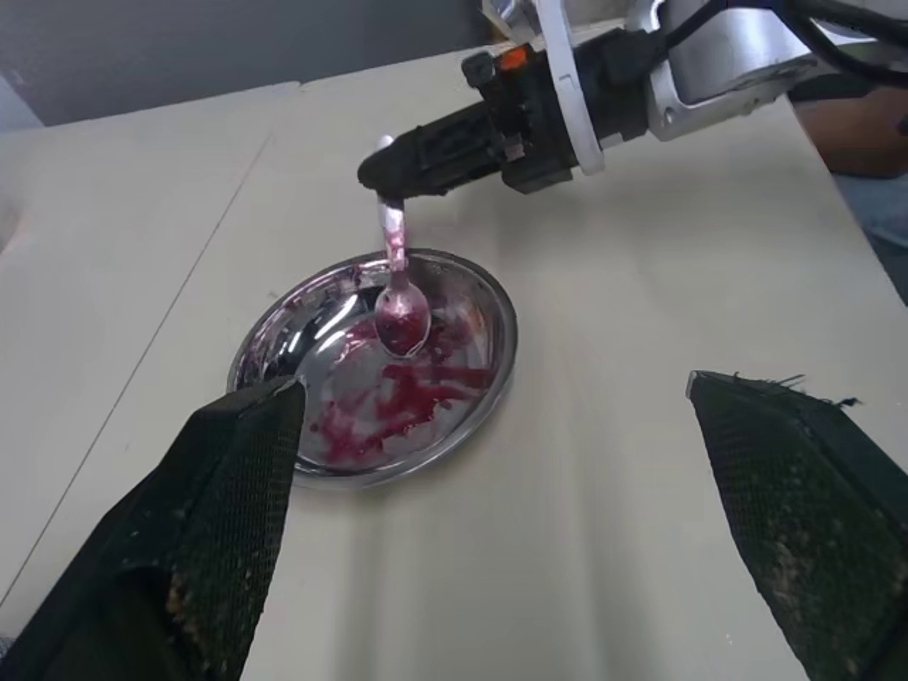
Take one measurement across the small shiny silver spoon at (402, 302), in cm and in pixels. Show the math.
Physical span: about 7.1 cm
Edges: (402, 220), (402, 356)
Span in pixels = 356 - 220 = 136 px
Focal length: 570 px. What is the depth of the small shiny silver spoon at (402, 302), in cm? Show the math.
Distance from the camera = focal length * physical span / span in pixels = 570 * 7.1 / 136 = 29.8 cm
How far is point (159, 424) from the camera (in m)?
0.298
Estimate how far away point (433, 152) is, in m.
0.261
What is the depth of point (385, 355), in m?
0.281
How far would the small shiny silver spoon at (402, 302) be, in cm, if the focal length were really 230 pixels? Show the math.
Distance from the camera = focal length * physical span / span in pixels = 230 * 7.1 / 136 = 12.0 cm
